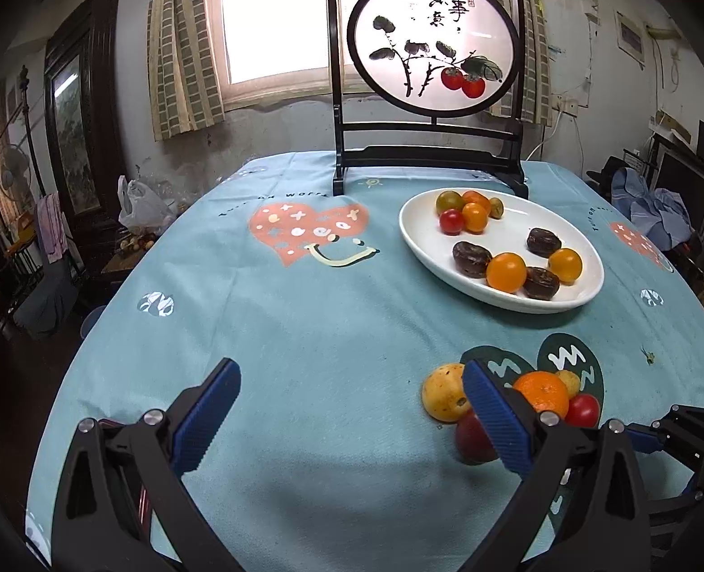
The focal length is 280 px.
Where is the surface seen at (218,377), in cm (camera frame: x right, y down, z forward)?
(-5.0, 3.4, 9.1)

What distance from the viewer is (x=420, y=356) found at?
0.199 m

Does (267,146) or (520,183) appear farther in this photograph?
(267,146)

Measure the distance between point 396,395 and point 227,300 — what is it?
17.5cm

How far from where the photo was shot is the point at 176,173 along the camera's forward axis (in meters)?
1.060

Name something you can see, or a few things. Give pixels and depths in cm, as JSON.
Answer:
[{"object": "teal tabletop", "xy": [306, 320], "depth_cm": 23.0}, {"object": "tablecloth", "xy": [283, 338], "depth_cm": 21.5}, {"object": "painted round screen", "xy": [434, 54], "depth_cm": 33.1}]

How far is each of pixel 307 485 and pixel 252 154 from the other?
3.922ft

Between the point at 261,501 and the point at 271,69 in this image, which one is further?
the point at 271,69

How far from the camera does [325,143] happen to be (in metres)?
1.013

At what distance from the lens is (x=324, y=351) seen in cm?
20.6

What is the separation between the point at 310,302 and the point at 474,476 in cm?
19.1

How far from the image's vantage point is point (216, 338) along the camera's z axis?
0.700ft

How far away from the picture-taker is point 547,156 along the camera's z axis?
0.921 meters

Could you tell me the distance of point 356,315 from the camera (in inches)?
9.13

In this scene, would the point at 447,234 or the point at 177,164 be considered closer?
the point at 447,234

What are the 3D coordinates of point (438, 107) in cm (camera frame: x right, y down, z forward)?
(15.3, -31.2, 39.6)

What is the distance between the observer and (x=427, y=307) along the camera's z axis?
0.235 meters

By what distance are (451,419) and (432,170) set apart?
0.497 m
